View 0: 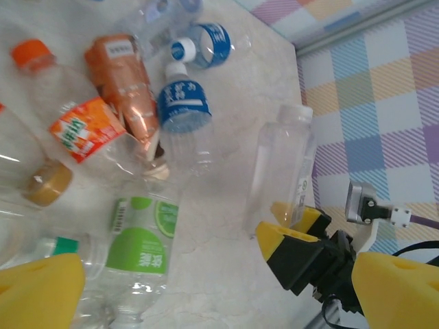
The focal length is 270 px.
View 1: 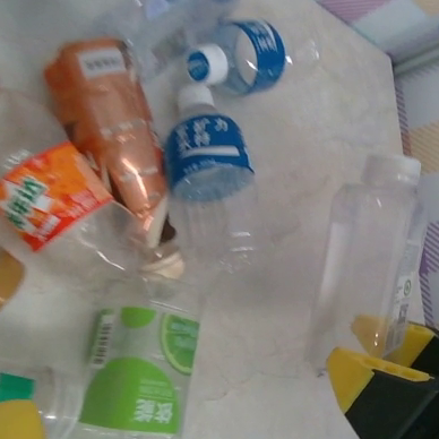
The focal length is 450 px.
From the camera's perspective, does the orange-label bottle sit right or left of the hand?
left
